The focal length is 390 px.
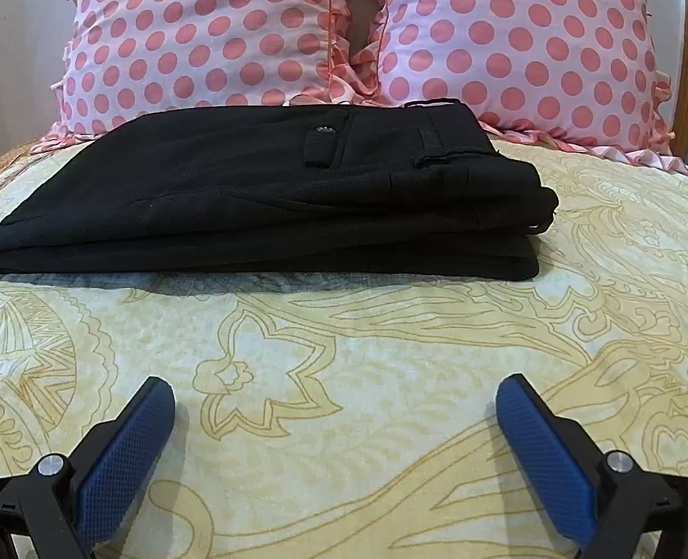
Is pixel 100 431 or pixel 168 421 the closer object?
pixel 100 431

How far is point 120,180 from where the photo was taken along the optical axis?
0.221m

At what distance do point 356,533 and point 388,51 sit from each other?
0.476 meters

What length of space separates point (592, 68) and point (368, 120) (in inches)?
11.76

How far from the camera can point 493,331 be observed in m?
0.140

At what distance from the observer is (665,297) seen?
0.499 feet

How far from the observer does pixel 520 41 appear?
333 mm

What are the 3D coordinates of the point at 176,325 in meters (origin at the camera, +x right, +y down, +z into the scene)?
(-0.066, 0.018, 0.142)

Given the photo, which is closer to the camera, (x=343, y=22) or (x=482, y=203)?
(x=482, y=203)

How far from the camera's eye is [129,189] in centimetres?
20.4

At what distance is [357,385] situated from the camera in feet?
0.397

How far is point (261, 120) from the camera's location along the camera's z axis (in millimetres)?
292

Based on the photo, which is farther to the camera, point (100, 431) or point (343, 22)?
point (343, 22)

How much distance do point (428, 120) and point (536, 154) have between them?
0.473 feet

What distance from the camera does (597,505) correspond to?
55 mm

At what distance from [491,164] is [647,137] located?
0.421 metres

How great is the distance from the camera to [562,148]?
36.9cm

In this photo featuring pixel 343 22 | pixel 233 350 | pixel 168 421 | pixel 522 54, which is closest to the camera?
pixel 168 421

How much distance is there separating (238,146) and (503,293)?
0.197m

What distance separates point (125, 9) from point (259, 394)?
0.538 metres

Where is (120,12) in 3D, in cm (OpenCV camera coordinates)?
(-30.0, -35.9, 36.2)

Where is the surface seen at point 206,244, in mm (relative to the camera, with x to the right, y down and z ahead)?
(-56, -14, 150)

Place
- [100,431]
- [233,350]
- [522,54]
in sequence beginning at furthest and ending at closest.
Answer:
[522,54] > [233,350] > [100,431]
